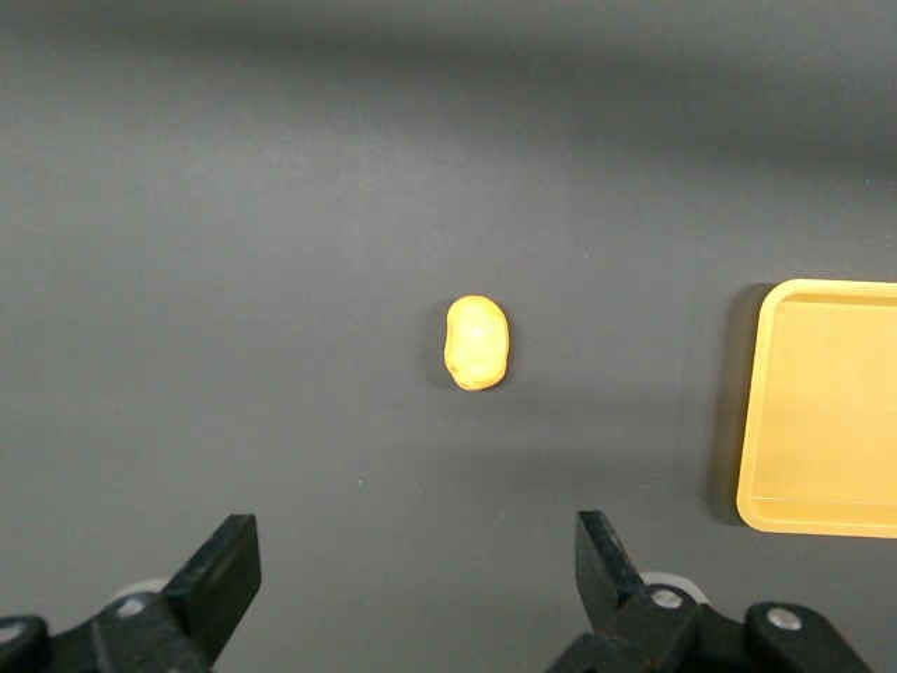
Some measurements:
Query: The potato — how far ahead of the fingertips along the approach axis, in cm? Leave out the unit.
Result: 36.4
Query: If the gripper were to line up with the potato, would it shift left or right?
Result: right
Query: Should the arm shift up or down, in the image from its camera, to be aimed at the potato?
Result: up
